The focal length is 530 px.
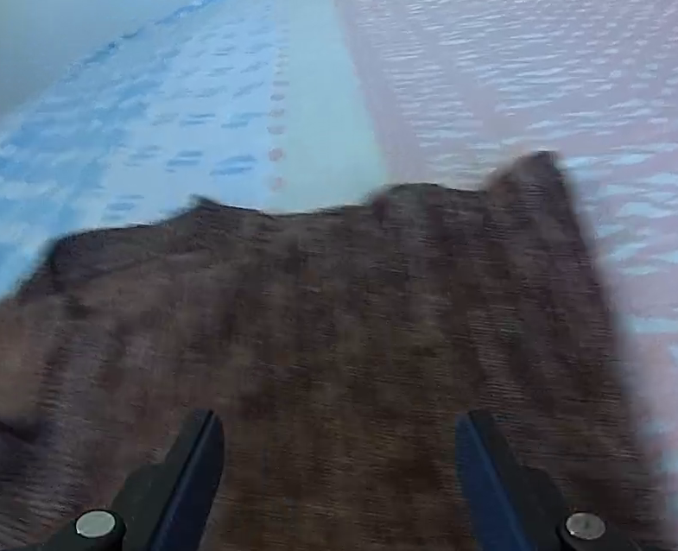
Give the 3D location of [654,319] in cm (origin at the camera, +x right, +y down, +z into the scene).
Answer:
(10.2, 1.4, 15.0)

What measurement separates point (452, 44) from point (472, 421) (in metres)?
0.356

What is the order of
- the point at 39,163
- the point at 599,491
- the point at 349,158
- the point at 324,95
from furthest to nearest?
the point at 39,163, the point at 324,95, the point at 349,158, the point at 599,491

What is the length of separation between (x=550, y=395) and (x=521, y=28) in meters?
0.342

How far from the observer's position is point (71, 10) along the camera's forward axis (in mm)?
1832

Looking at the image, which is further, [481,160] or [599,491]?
[481,160]

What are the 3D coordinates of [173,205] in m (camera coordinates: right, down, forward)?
(-0.104, -0.044, 0.320)

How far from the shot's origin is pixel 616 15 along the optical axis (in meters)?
0.351

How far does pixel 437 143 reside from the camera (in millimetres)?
276

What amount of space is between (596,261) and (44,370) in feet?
0.790

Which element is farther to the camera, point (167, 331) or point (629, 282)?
point (167, 331)

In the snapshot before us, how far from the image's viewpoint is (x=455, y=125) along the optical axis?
0.933ft

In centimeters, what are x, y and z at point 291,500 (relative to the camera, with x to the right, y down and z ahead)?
(-1.4, 6.5, 14.5)

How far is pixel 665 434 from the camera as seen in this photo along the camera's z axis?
122 millimetres

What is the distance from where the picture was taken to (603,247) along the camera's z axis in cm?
18.1

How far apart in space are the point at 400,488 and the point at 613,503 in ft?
0.189

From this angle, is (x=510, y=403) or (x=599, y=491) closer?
(x=599, y=491)

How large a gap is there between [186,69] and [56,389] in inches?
19.62

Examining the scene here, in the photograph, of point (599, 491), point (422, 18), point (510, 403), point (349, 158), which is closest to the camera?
point (599, 491)

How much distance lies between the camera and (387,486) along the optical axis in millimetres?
138

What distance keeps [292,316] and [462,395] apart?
2.99 inches

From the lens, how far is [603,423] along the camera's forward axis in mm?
126

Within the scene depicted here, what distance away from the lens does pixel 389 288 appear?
7.50 inches
